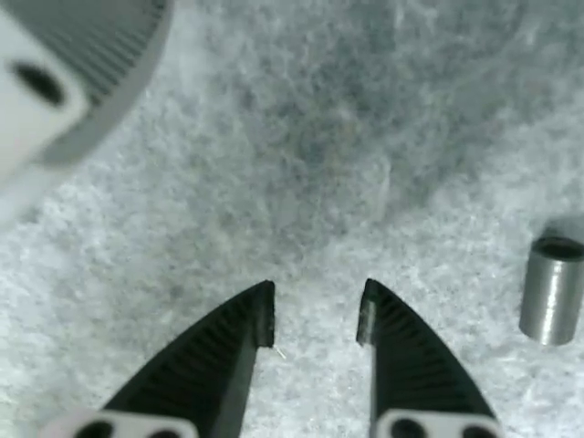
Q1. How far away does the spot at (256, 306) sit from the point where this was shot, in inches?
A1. 4.6 in

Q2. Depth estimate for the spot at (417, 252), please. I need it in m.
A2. 0.147 m

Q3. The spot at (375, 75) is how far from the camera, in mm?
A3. 124 mm

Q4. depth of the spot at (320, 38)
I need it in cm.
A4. 12.0 cm

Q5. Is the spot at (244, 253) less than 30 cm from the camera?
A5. yep

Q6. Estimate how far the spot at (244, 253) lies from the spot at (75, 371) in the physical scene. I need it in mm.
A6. 91 mm

